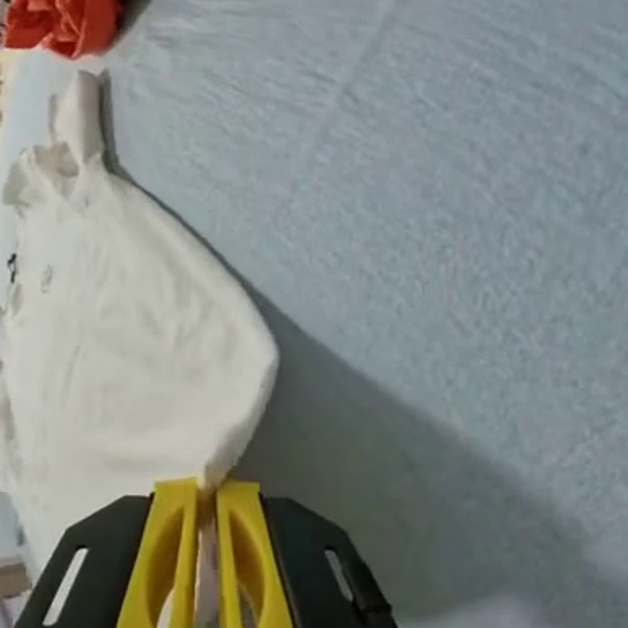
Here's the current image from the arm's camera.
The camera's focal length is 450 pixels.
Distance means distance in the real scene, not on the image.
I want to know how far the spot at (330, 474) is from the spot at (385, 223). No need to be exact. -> 14 cm
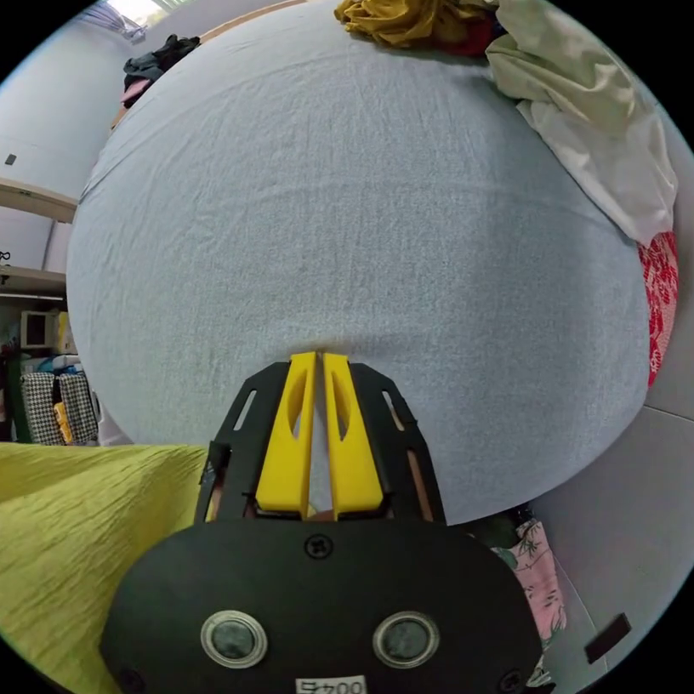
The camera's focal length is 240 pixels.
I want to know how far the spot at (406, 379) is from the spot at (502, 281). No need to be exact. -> 11 cm
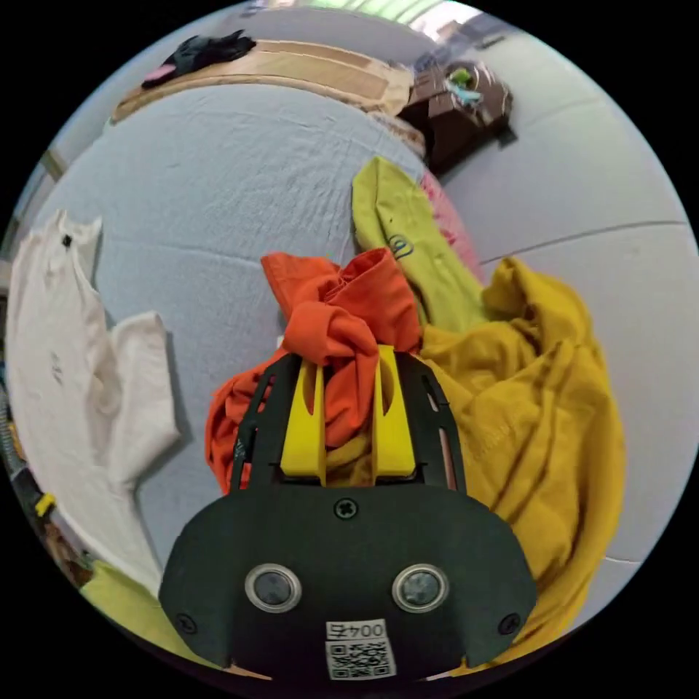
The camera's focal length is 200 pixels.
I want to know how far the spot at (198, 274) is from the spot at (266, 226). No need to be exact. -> 9 cm
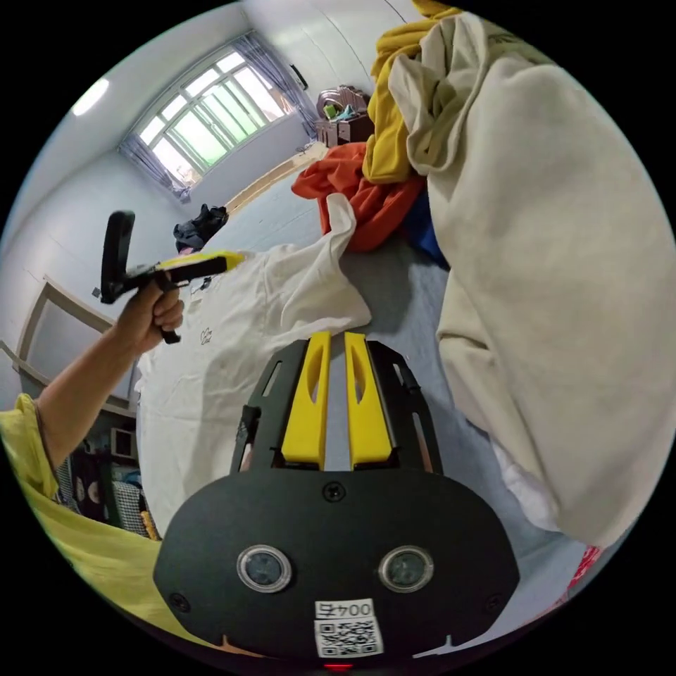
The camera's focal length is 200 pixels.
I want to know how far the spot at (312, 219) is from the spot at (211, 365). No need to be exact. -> 36 cm
